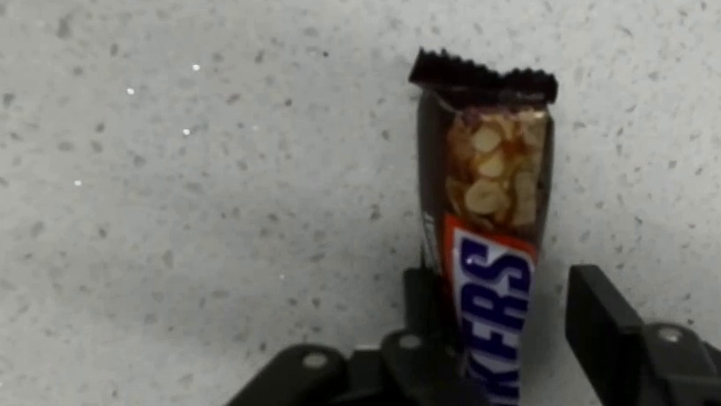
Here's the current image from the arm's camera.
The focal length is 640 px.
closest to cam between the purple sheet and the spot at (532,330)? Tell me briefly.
I don't see a purple sheet.

Find a chocolate bar and give the pixel.
(492,167)

Any idea how far the spot at (197,363) is from the spot at (510,167) in inches? Use a full sentence.
Taking depth into account, the spot at (197,363) and the spot at (510,167) are 3.8 in apart.

